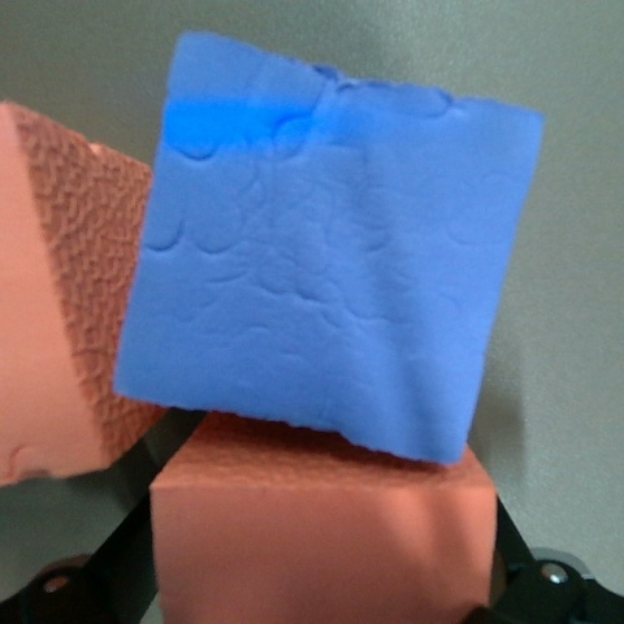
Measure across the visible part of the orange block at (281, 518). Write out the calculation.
True size ≈ 6.1 cm
Edges: (152, 518), (495, 518)
Size in pixels = 495 − 152 = 343 px
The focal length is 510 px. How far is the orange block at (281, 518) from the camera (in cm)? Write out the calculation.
Depth = focal length × true size ÷ size in pixels = 510 × 6.1 ÷ 343 = 9.1 cm
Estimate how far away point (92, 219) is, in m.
0.095
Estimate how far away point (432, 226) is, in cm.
8.2
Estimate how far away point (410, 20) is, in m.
0.129
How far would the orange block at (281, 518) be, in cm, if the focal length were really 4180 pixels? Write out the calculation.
Depth = focal length × true size ÷ size in pixels = 4180 × 6.1 ÷ 343 = 74.3 cm
